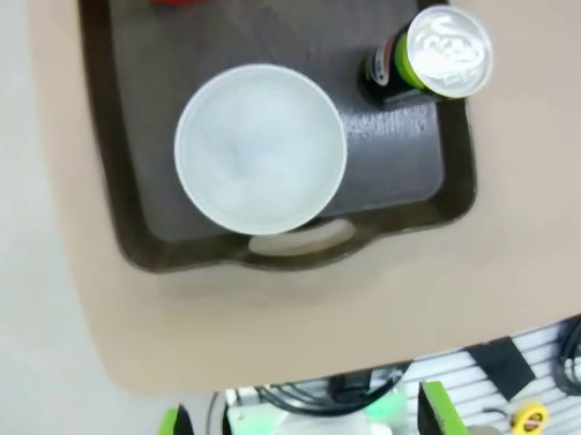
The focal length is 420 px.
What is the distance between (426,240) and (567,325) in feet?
1.037

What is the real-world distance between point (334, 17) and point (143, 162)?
0.189m

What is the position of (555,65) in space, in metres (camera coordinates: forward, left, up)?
(0.346, -0.266, 0.157)

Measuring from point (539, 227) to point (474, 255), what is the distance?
0.284 ft

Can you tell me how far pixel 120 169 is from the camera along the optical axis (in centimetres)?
31.3

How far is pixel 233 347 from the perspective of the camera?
14.15 inches

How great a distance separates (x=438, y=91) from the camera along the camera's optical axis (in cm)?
21.7

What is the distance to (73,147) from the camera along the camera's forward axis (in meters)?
0.308

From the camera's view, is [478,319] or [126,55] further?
[478,319]

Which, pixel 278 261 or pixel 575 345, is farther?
pixel 575 345

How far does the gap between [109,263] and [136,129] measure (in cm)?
11.4

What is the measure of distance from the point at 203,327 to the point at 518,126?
344mm

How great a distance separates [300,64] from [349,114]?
55mm

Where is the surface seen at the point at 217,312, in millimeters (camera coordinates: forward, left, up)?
(350, 62, -81)

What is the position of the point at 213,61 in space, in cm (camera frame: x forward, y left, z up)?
(30.3, 5.8, 12.0)

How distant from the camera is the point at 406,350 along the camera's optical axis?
386mm

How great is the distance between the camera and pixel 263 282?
13.76 inches

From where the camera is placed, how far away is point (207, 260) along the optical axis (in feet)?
1.097

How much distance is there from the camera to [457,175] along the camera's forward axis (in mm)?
338

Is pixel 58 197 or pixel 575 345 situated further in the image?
pixel 575 345

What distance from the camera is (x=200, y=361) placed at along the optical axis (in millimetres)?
358
